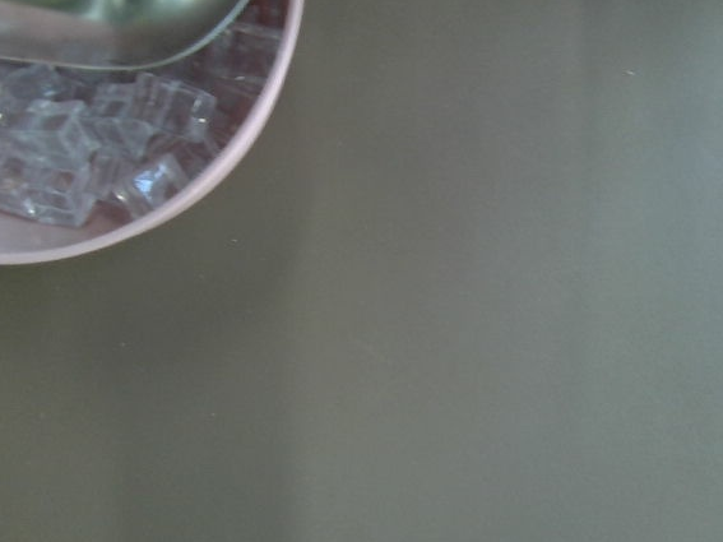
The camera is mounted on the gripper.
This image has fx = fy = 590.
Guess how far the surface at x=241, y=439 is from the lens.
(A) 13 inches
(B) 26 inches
A

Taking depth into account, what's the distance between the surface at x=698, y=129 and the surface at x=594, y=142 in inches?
2 inches

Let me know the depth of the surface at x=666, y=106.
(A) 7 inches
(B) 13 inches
B

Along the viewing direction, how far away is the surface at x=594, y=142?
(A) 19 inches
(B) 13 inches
B

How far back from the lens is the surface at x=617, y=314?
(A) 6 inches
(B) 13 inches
B

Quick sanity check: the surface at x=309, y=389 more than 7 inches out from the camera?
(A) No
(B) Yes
B

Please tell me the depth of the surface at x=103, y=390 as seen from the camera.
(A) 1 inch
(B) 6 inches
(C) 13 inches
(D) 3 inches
C

